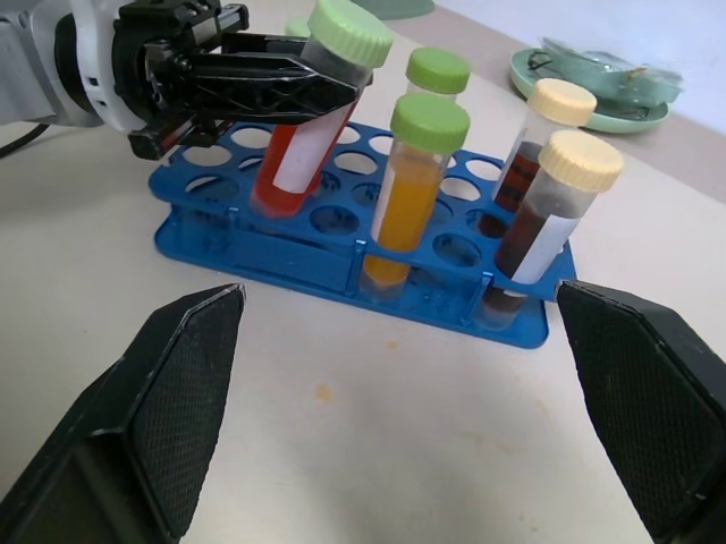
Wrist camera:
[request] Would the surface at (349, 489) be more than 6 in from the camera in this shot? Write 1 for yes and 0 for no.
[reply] 1
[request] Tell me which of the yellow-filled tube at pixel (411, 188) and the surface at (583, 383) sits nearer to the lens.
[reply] The surface at (583, 383).
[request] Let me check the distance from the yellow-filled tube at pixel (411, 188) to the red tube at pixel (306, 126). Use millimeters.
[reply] 55 mm.
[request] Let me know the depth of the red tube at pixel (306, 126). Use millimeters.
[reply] 203 mm.
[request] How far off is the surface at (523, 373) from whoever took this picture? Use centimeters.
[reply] 25.6 cm.
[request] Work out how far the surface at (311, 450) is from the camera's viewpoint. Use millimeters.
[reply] 209 mm.
